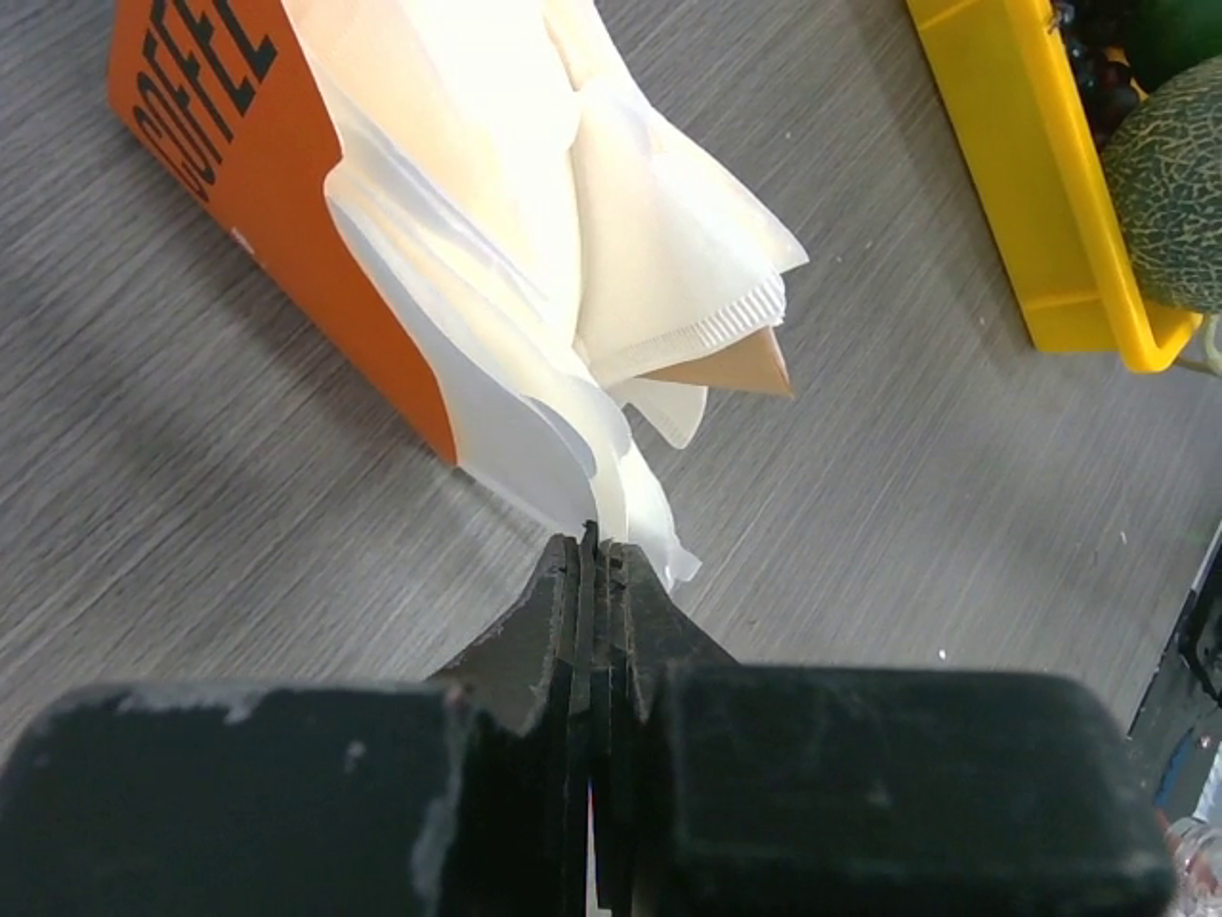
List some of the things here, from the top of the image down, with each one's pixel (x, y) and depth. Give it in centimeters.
1. dark grape bunch: [1089, 29], 39.9 cm
2. yellow plastic bin: [1005, 79], 33.0 cm
3. green netted melon: [1163, 163], 31.6 cm
4. orange coffee filter box: [684, 297], 15.9 cm

